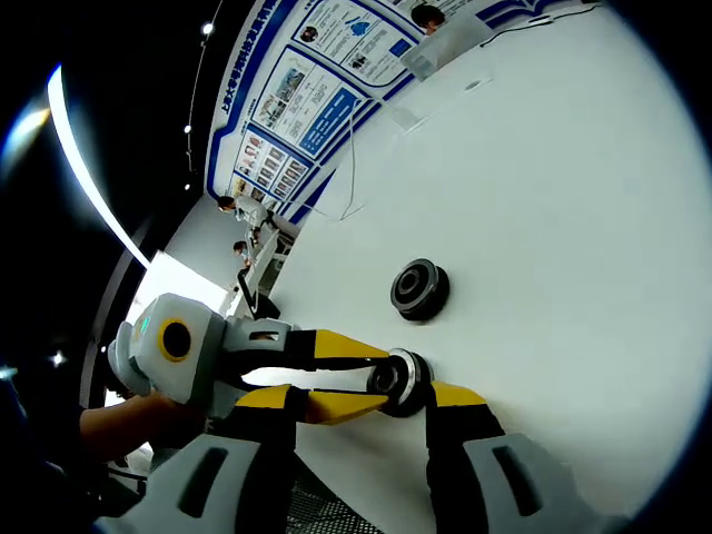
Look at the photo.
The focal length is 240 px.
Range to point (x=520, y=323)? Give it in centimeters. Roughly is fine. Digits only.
10
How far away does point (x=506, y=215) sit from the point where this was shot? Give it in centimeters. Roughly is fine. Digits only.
14
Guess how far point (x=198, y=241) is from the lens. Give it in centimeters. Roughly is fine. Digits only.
357
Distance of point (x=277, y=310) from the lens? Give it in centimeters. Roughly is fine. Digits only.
49
